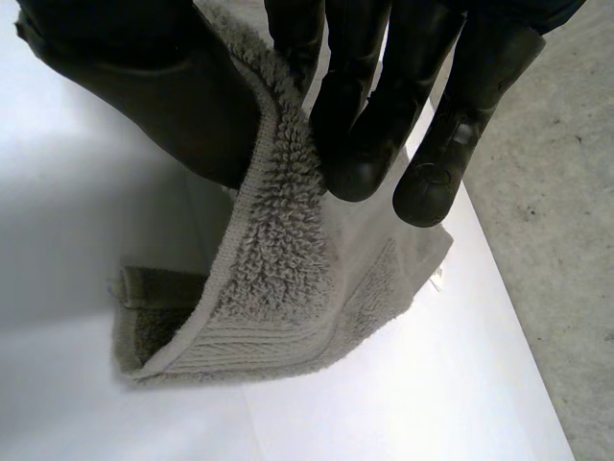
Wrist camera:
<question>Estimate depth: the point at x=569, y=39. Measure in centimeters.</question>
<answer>52.8 centimetres.</answer>
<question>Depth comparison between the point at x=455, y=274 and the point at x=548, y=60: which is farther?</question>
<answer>The point at x=548, y=60.</answer>
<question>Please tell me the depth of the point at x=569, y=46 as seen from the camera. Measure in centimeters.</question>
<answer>52.8 centimetres.</answer>
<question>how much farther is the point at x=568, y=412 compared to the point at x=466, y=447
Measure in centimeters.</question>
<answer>24.0 centimetres.</answer>
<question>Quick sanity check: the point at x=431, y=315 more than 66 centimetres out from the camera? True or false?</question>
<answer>False.</answer>
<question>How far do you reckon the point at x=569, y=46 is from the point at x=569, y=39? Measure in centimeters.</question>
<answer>1.0 centimetres.</answer>
